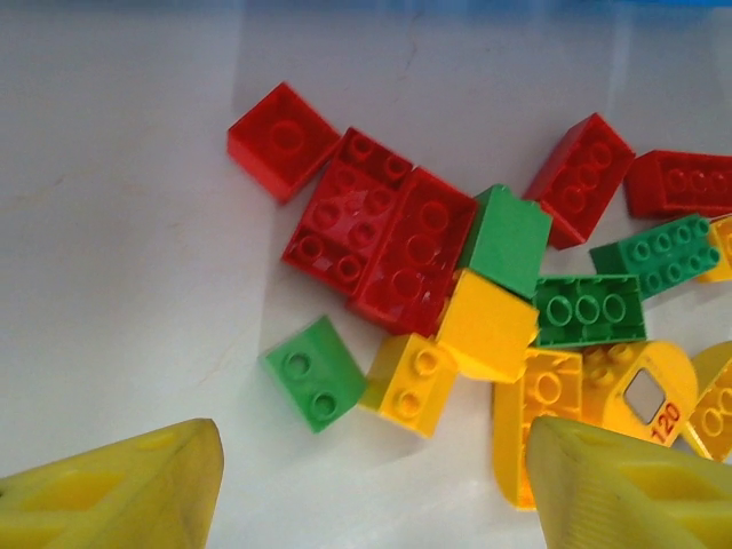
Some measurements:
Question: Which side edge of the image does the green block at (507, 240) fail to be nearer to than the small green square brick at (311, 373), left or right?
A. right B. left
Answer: B

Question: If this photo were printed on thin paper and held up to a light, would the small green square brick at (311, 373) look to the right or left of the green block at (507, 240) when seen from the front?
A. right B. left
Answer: B

